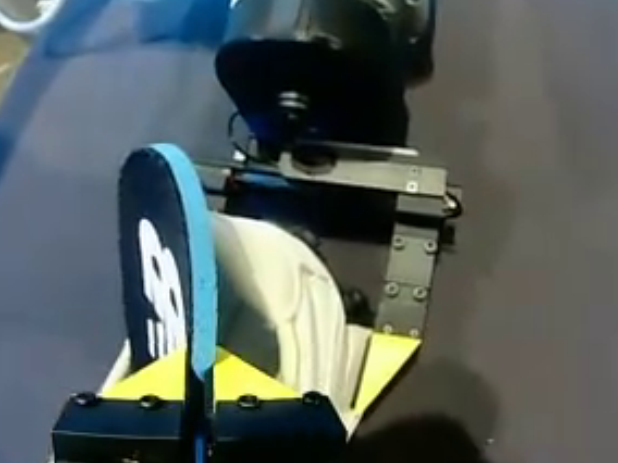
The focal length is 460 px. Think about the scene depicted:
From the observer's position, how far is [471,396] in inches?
7.81

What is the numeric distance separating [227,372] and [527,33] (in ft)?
0.950

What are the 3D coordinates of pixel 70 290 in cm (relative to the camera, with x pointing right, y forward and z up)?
(-15.4, 27.1, -4.2)

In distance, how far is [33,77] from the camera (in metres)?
0.388

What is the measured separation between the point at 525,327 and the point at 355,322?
86 millimetres

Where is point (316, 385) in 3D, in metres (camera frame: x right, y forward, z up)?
(0.004, 0.144, -0.050)

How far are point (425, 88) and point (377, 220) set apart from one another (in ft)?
0.331

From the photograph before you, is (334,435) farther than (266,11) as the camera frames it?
No

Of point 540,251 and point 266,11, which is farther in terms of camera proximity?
point 540,251

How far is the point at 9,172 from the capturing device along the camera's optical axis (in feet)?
1.102

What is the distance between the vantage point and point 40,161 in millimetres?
330

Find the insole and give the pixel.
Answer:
(166,266)

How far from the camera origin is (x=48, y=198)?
0.310m

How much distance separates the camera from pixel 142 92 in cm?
33.2

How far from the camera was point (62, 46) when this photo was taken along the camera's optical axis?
0.397 meters

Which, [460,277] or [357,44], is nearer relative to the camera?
[357,44]

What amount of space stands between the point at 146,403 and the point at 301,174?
13.1cm

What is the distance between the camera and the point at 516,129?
0.246 meters
